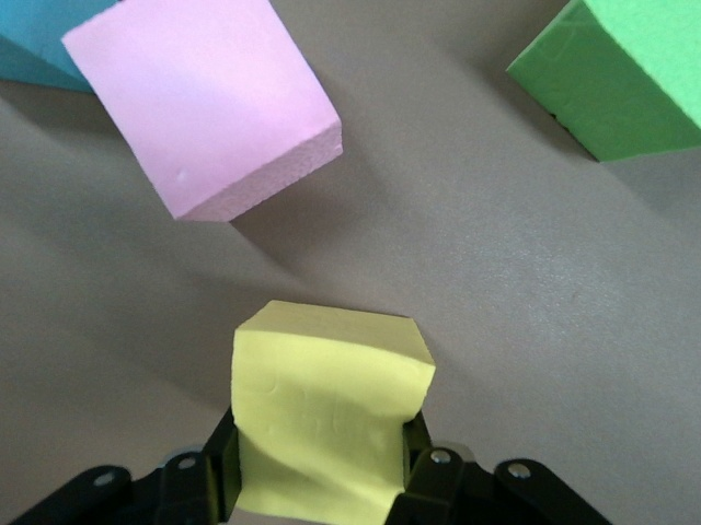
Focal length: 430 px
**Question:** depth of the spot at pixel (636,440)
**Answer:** 0.196 meters.

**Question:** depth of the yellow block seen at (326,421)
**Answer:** 0.131 meters.

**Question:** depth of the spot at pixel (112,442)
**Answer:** 0.195 meters.

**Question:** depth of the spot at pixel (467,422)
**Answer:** 0.195 meters.

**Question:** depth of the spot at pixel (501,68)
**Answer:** 0.183 meters.

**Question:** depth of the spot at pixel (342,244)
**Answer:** 0.188 meters.

